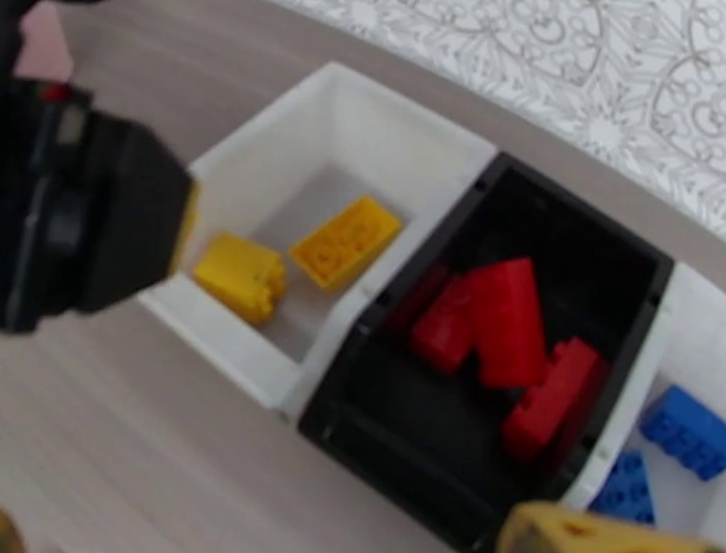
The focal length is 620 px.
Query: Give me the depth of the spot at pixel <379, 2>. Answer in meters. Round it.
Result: ~0.52 meters
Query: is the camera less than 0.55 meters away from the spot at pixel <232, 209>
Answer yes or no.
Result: Yes
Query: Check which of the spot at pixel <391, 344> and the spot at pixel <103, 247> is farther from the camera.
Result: The spot at pixel <391, 344>
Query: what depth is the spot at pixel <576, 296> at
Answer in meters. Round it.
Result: ~0.35 meters
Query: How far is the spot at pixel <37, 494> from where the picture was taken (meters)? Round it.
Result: ~0.28 meters
